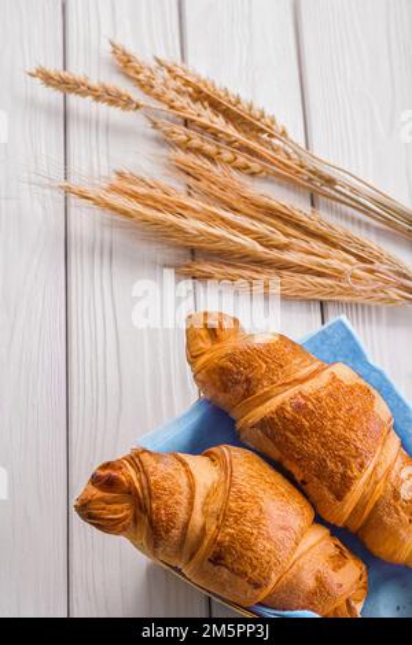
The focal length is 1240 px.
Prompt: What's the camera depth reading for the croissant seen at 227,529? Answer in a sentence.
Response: The camera is 63.3cm from the croissant seen at 227,529.

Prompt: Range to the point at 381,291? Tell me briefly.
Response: 80.8cm from the camera.

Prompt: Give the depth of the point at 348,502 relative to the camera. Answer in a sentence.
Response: The point at 348,502 sits about 66.1cm away.

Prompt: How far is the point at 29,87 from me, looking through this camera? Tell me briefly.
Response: 83.5cm from the camera.

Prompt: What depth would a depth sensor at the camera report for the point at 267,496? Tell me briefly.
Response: Estimated at 64.6cm.

